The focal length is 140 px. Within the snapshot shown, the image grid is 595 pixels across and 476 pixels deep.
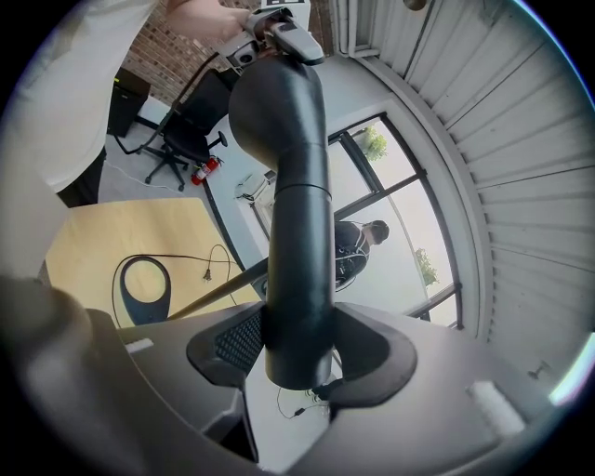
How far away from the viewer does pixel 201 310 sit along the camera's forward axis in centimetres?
35.4

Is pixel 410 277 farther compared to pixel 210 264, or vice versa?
pixel 410 277

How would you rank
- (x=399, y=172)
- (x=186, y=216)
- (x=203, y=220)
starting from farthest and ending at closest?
(x=399, y=172), (x=203, y=220), (x=186, y=216)

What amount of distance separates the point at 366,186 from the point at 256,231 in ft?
4.697

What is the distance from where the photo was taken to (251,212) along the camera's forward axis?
5.782 ft

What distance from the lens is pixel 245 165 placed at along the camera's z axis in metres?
1.517

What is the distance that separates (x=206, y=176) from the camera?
1.648m

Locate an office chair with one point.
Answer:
[181,138]

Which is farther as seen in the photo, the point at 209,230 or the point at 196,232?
the point at 209,230

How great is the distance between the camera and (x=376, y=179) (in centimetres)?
143.7

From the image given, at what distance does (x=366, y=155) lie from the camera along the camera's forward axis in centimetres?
148.9

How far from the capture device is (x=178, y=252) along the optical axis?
0.374m

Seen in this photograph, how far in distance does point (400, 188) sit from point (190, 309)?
6.218 feet

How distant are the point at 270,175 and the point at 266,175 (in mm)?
49

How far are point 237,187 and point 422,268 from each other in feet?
8.455

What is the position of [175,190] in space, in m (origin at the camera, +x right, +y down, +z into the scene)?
(-1.403, -0.514, 1.222)

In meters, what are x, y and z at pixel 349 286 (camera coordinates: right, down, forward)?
(0.631, 0.656, 1.677)

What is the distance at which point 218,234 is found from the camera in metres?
0.585
